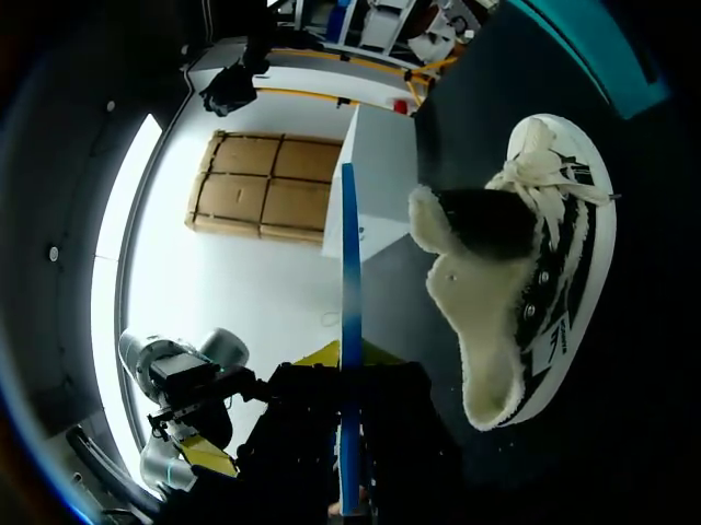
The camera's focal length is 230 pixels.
[request] Compared with the spot at x=153, y=259, is the spot at x=427, y=164 closer to the camera? (Y/N)
[reply] Y
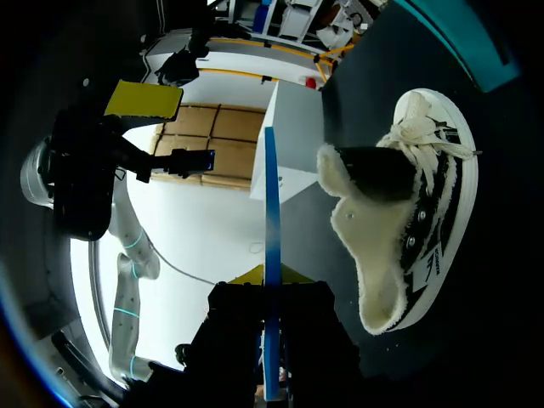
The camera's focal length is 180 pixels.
[request] Compared with the spot at x=339, y=74, is the spot at x=217, y=209 closer to the camera? (Y/N)
[reply] N
